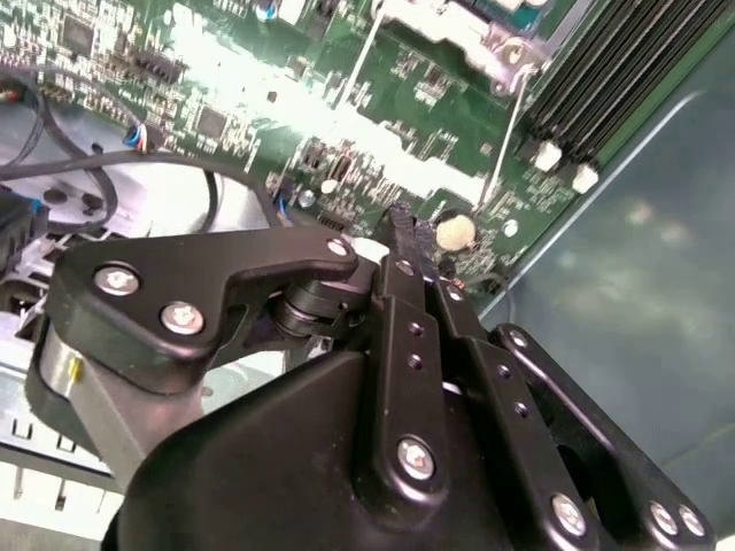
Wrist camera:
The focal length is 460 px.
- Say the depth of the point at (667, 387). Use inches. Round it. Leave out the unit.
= 5
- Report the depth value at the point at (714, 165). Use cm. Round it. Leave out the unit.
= 16
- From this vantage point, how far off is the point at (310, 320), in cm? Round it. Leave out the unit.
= 11
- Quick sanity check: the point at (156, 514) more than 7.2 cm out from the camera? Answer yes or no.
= no
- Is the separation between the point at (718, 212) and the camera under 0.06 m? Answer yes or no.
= no
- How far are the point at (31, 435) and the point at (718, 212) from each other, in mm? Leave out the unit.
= 283
